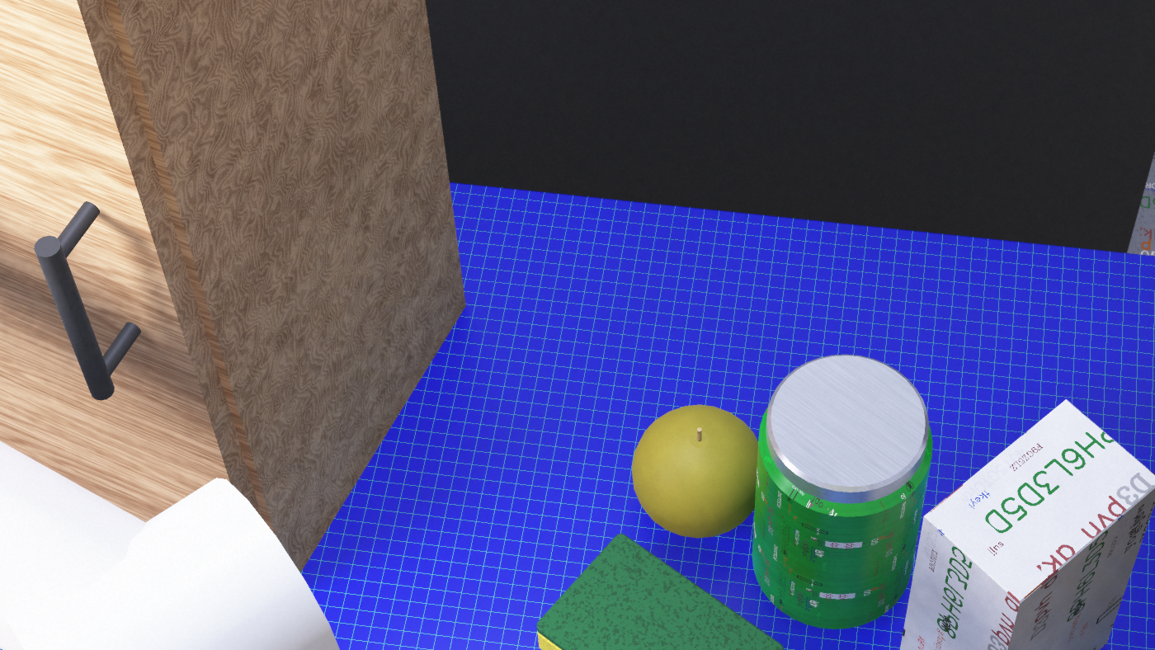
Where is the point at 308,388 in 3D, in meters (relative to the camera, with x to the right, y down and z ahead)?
(-0.137, 0.033, 1.187)

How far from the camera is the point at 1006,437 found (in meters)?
1.303

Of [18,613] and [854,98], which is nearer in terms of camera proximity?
[18,613]

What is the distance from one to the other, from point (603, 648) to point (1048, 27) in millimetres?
712

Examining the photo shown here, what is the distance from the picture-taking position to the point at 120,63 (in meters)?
0.902

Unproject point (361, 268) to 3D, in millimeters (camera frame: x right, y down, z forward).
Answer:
(-110, -29, 1194)

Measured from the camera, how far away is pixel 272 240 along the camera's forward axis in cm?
108.0

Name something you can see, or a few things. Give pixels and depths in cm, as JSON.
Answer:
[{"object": "jar", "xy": [840, 491], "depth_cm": 112.0}]

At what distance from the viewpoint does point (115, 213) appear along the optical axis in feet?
3.204

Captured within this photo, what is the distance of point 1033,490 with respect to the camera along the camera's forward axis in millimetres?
1087

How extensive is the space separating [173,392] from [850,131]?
2.859 feet

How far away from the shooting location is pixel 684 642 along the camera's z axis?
121.1cm

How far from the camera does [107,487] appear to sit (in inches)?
48.48

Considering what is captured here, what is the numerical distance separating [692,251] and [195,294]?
42.0cm

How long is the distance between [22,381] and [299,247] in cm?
17.0

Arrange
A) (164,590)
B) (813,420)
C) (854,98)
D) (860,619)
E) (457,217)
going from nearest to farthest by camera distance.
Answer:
(164,590) < (813,420) < (860,619) < (457,217) < (854,98)

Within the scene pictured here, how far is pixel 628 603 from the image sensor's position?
1224 millimetres

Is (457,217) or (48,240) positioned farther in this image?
(457,217)
